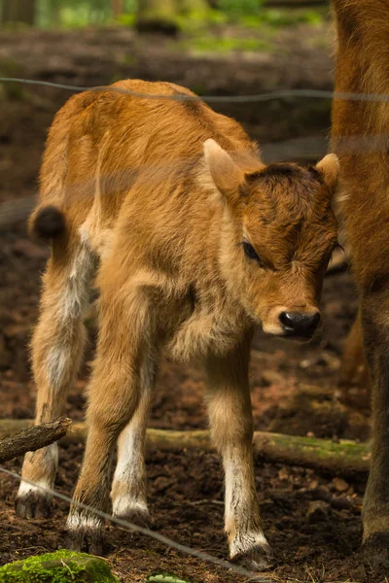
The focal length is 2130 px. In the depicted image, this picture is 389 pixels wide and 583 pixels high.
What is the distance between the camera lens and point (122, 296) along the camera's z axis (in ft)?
38.1

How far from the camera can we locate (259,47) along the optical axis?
143 feet

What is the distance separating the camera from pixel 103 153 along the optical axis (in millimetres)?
13305

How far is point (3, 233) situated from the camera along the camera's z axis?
26.3 metres

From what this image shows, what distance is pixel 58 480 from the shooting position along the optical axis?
14.2m

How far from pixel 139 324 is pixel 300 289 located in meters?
1.66

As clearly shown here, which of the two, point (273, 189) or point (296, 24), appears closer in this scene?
point (273, 189)

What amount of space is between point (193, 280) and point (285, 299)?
1.43 metres

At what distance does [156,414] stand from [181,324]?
6548 millimetres

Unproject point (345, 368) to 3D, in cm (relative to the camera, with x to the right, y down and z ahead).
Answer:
(135, 69, 1900)

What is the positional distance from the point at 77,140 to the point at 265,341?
9.38 m

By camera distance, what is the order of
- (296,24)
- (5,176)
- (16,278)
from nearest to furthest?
(16,278), (5,176), (296,24)

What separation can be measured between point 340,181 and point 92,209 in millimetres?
1754

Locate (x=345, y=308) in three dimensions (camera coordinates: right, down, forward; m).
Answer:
(1.73, 0.19, 24.34)

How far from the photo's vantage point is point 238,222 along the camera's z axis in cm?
1091

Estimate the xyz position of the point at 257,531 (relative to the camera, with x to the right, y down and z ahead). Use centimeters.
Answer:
(35, 135, 1197)

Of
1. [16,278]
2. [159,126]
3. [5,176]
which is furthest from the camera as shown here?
[5,176]

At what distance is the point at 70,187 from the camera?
1369 cm

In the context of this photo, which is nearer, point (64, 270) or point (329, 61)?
point (64, 270)

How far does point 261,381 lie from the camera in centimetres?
2020

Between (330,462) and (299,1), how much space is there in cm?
3910

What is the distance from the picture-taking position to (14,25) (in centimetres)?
5122

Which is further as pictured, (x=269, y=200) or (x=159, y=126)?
(x=159, y=126)
